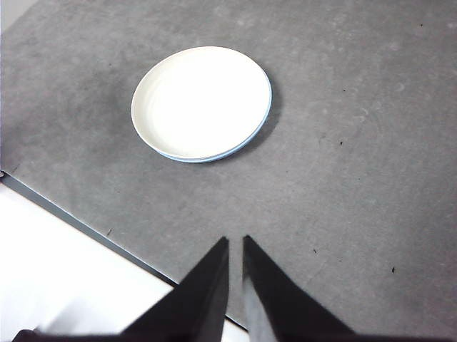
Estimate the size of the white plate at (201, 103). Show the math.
Real size ≈ 19.6 cm
Edge pixels: (155, 150), (248, 57)
Size in pixels = sqrt((248 - 155)^2 + (150 - 57)^2) = 132 px
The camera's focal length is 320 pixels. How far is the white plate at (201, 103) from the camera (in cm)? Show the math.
Distance = focal length * real size / size in pixels = 320 * 19.6 / 132 = 47.5 cm
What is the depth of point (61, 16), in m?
0.699
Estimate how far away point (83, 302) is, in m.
0.396
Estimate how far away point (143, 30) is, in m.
0.616
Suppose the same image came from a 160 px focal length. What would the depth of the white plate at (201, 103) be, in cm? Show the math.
Distance = focal length * real size / size in pixels = 160 * 19.6 / 132 = 23.8 cm
